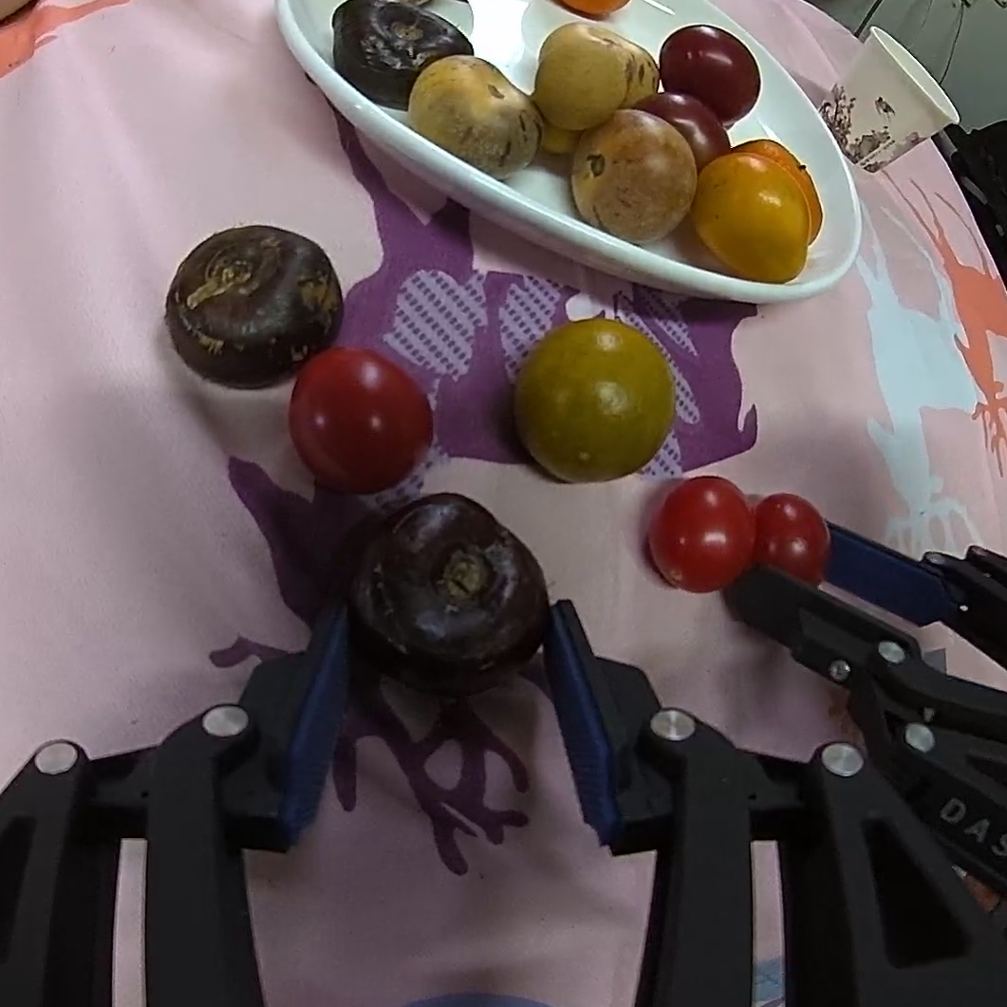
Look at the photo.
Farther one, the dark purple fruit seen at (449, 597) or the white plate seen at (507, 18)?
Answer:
the white plate
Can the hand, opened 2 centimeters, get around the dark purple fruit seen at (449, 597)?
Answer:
no
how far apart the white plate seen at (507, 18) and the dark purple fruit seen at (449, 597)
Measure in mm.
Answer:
roughly 246 millimeters
